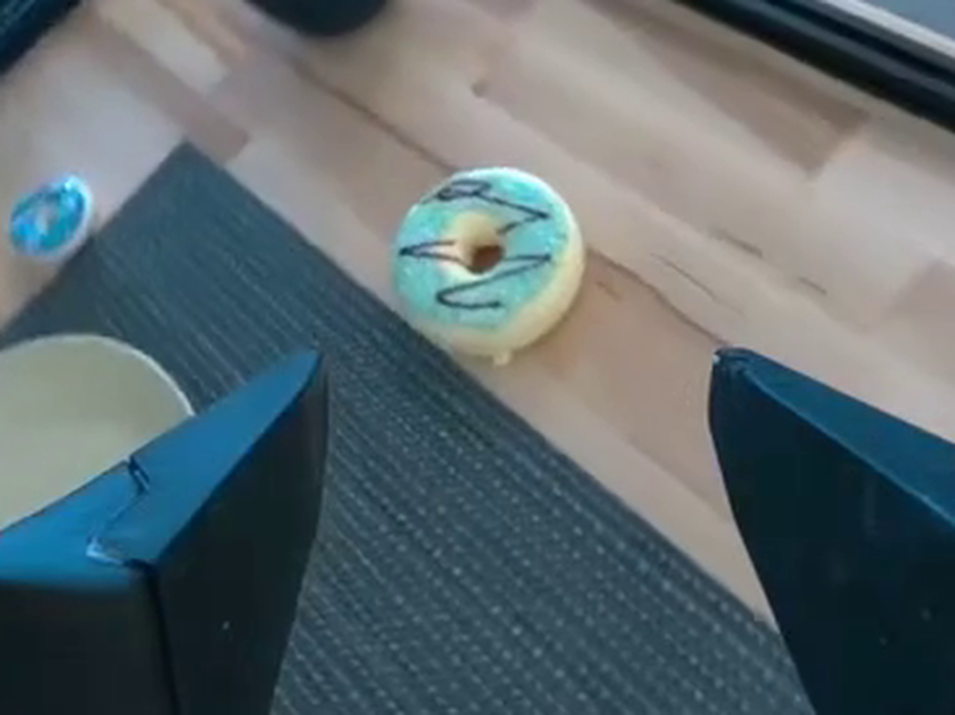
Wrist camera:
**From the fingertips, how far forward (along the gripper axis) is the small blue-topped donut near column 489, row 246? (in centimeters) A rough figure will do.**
24 centimeters.

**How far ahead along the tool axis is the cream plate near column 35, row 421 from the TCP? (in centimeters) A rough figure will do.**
25 centimeters.

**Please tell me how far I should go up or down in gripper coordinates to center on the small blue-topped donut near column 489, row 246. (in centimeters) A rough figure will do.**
7 centimeters down.

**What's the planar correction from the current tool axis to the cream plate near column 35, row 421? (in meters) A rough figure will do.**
0.21 meters left / 0.16 meters down.

